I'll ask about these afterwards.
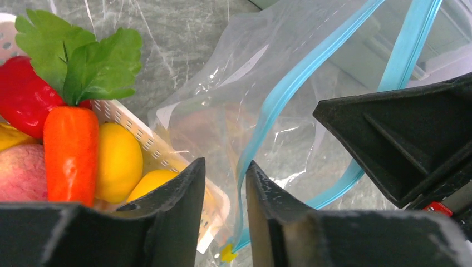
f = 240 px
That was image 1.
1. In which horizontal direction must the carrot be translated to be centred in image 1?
right
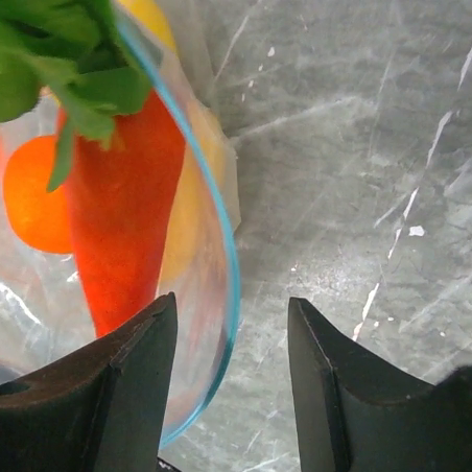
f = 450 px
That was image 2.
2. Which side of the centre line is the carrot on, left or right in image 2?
left
